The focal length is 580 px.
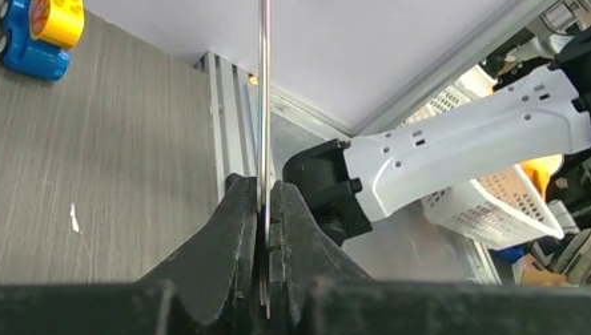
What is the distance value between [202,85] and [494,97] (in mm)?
370

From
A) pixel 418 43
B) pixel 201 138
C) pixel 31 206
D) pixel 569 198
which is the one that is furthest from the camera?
pixel 569 198

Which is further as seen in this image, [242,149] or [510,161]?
[242,149]

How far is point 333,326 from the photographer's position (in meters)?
0.035

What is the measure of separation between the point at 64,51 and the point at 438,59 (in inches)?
20.91

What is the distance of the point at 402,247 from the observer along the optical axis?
834mm

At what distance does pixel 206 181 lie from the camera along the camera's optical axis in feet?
2.035

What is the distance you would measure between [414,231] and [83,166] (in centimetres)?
54.1

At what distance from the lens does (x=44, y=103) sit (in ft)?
1.701

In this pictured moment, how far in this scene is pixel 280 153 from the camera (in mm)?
745

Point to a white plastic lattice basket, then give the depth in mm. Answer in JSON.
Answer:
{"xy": [486, 204], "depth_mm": 842}

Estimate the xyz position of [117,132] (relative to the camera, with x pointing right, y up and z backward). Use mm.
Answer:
(-178, 36, -565)

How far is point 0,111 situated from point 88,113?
0.088m

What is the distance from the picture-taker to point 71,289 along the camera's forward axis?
0.112 ft

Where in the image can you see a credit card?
(264, 91)

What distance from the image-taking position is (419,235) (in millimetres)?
894

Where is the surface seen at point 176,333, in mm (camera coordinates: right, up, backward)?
(-8, -11, -40)

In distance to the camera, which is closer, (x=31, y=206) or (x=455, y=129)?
(x=31, y=206)

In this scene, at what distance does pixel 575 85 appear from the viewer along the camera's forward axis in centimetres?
46.1
